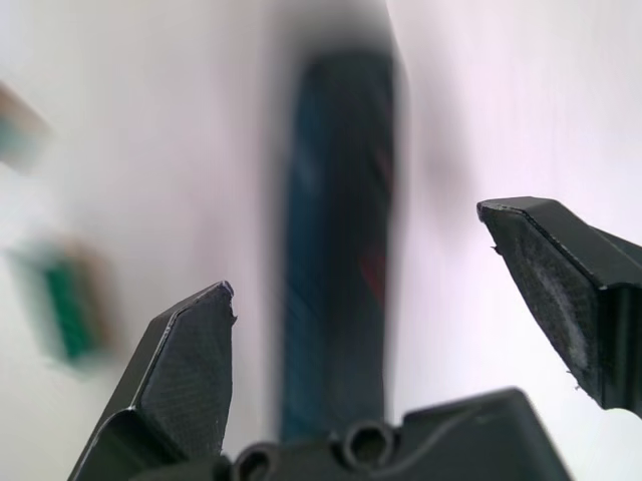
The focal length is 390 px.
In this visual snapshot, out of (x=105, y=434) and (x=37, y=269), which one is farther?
(x=37, y=269)

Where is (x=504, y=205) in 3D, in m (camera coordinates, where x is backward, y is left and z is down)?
(-0.091, -0.042, -0.007)

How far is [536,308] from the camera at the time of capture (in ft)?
0.274

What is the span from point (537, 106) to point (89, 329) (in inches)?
7.78

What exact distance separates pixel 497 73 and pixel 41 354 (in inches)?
8.53

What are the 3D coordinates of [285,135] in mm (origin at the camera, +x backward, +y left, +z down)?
(-151, 14, -39)

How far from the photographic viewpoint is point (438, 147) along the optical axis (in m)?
0.143

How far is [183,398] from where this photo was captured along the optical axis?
73 millimetres

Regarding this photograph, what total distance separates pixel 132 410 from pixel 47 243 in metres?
0.136

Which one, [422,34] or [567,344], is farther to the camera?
[422,34]

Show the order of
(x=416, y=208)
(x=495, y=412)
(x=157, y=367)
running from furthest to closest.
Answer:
(x=416, y=208) > (x=157, y=367) > (x=495, y=412)

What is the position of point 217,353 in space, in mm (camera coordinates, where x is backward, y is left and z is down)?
(-91, 25, 27)

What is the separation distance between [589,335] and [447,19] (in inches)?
4.95

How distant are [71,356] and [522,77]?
0.695 feet

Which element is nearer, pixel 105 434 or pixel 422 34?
pixel 105 434

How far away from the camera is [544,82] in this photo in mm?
143

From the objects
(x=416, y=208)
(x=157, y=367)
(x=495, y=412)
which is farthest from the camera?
(x=416, y=208)

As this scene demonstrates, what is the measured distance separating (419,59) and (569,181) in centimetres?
7.1

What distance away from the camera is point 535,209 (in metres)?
0.081

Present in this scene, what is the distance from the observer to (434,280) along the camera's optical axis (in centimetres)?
13.9

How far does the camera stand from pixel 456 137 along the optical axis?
14.3 cm

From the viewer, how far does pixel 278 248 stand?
15.3cm

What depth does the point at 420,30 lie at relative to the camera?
0.145 m
